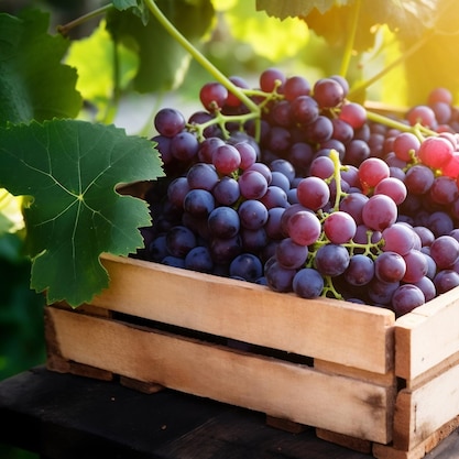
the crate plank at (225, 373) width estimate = 1.5 in
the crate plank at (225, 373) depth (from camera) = 38.0 in
